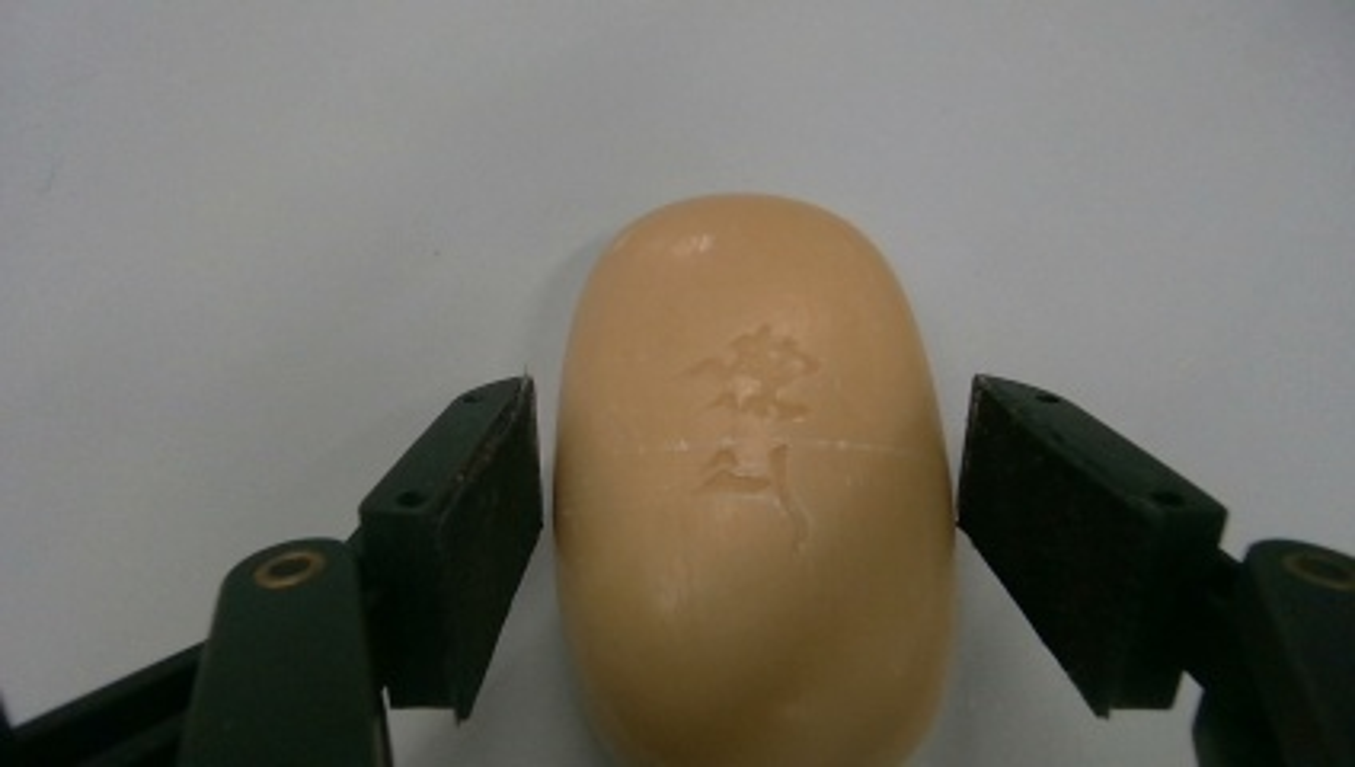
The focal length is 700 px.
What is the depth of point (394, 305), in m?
0.13
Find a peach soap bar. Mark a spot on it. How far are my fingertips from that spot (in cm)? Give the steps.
Where the fingertips would meet: at (736, 430), depth: about 11.4 cm
Peach soap bar: at (755, 525), depth: about 7.8 cm
Forward = object depth - fingertip depth = 7.8 - 11.4 = -3.6 cm
Right of the fingertips: about -0.1 cm
Down from the fingertips: about 0.9 cm
Distance = sqrt(forward^2 + right^2 + down^2) = sqrt((-3.6)^2 + (-0.1)^2 + 0.9^2) = 3.7 cm
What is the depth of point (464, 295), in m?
0.13
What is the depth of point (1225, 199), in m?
0.14
